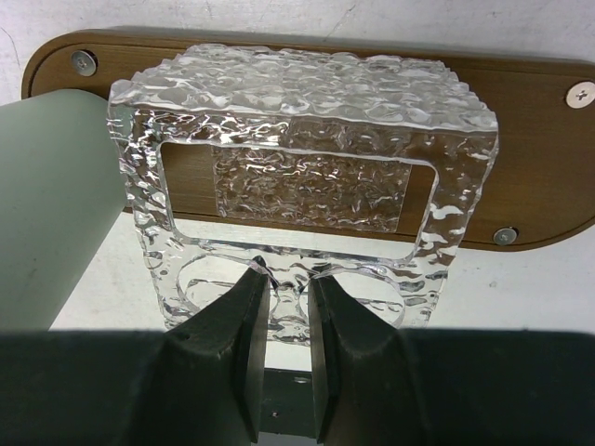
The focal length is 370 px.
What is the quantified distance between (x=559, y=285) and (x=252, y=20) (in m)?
0.260

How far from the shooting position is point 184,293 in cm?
13.6

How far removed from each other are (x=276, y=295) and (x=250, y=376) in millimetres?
67

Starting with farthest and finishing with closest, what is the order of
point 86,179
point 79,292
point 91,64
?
1. point 79,292
2. point 91,64
3. point 86,179

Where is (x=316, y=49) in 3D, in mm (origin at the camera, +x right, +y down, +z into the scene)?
(9, -74, 156)

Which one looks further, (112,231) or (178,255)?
(112,231)

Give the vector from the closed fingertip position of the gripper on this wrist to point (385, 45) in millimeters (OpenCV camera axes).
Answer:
(46, -104, 25)

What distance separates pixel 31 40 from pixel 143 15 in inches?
2.66

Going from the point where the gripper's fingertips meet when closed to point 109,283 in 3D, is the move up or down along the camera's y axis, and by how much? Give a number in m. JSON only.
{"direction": "down", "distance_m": 0.034}

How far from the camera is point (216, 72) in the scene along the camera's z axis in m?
0.119

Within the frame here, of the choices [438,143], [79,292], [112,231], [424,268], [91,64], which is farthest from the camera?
[79,292]

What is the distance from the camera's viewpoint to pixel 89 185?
13.9 centimetres

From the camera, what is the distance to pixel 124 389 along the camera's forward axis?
0.098 feet

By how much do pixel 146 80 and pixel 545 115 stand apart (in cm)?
16.4

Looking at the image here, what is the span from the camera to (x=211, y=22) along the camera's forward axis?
177mm

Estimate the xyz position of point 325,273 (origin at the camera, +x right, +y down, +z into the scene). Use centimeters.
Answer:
(1.0, 1.8, 12.6)

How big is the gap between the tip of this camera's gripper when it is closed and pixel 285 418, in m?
0.330

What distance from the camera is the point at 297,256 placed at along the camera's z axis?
0.405 ft

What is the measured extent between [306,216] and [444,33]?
0.118 meters

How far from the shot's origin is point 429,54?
158mm

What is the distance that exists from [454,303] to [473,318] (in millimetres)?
24

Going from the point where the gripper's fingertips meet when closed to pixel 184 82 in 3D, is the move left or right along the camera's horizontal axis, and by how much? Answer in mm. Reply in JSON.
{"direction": "left", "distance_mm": 30}

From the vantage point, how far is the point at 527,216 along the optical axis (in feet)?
0.633

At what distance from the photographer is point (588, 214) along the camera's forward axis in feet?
0.612

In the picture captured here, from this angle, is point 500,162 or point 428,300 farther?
point 500,162

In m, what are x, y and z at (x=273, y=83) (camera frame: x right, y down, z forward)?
(-0.007, -0.043, 0.112)
